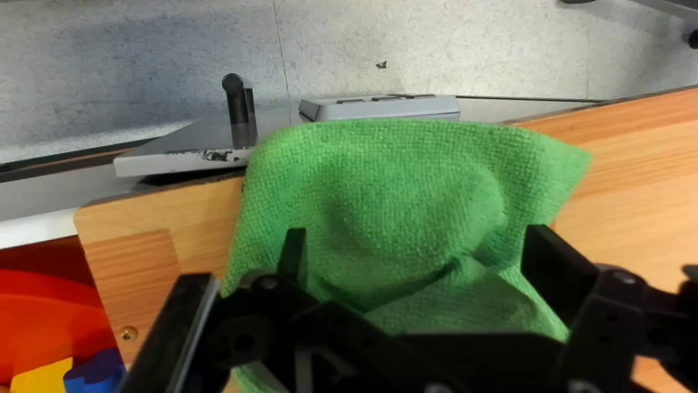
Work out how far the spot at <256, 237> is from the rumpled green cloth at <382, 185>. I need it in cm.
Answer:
That's roughly 5.8 centimeters.
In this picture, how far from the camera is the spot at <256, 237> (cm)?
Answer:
It's roughly 17.1 centimeters from the lens.
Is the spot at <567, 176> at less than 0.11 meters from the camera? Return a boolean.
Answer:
false
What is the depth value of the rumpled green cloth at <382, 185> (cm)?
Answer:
About 16.8 centimeters.
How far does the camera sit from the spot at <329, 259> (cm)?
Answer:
That's 17.7 centimeters.
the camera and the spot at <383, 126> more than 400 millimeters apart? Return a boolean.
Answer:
false
